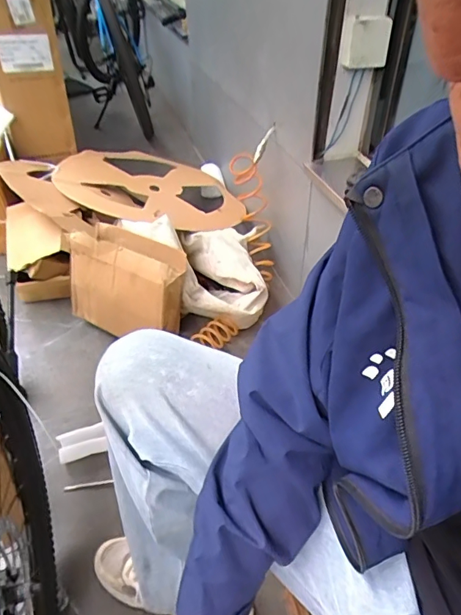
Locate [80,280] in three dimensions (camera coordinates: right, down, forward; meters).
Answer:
(-0.371, -0.067, 1.175)

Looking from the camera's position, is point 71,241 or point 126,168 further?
point 126,168

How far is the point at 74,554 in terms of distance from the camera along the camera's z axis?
0.847 m

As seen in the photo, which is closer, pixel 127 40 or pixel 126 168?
pixel 126 168

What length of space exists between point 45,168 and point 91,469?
0.943 meters

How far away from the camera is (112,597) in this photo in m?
0.797

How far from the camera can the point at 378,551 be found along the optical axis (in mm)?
388

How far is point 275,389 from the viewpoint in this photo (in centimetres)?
40.1

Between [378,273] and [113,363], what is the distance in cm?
32.8

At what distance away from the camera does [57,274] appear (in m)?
1.267

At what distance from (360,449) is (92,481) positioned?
0.758 metres

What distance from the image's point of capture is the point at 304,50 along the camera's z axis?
4.378 ft

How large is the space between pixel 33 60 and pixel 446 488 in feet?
4.846

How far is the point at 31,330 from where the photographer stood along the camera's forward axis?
4.128ft

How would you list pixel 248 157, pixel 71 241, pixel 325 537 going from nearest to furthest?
pixel 325 537 → pixel 71 241 → pixel 248 157

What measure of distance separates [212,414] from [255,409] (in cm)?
10.4

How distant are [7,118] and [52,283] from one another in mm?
592

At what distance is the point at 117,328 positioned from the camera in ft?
3.981

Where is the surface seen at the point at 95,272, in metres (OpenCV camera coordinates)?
(-0.325, -0.085, 1.139)

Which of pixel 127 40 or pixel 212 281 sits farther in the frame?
pixel 127 40

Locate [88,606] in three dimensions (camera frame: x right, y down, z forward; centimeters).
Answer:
(-23.5, 49.5, 78.3)

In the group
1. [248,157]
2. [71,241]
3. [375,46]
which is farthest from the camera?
[248,157]

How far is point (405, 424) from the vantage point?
23.5cm
